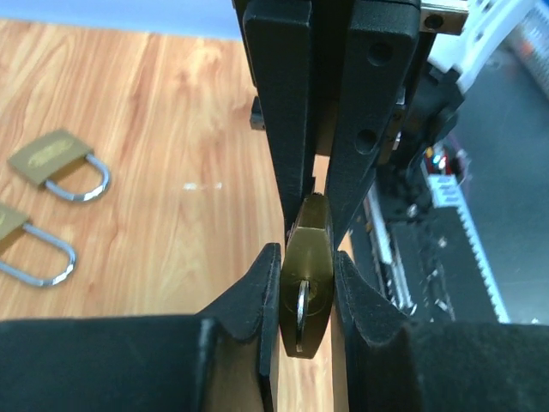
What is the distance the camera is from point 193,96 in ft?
1.70

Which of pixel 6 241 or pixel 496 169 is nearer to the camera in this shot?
pixel 6 241

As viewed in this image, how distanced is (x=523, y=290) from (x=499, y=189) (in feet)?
0.48

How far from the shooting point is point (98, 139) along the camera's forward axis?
463mm

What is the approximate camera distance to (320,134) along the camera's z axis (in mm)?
154

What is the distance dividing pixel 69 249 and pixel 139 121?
18.6cm

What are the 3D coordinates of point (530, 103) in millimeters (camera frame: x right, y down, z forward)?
(439, -177, 590)

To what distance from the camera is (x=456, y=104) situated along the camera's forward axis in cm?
36.6

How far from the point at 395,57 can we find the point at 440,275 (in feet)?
1.13

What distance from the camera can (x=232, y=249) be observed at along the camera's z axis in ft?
1.30

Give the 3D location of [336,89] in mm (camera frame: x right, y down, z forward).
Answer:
(24, -45, 143)

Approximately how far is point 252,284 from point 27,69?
55.8 centimetres

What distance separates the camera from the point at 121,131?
0.47 metres

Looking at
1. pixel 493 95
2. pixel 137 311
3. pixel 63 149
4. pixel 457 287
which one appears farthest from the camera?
pixel 493 95

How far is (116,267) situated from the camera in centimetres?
37.6

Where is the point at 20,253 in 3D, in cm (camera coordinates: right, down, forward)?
(-24.0, 4.5, 37.6)

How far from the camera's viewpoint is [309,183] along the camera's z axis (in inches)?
6.14

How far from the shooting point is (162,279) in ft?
1.22

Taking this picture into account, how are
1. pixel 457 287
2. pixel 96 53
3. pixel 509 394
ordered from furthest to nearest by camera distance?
pixel 96 53
pixel 457 287
pixel 509 394

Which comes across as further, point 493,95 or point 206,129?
point 493,95

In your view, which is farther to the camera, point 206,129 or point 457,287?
point 206,129

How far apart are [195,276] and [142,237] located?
2.79 inches

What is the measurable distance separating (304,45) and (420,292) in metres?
0.34
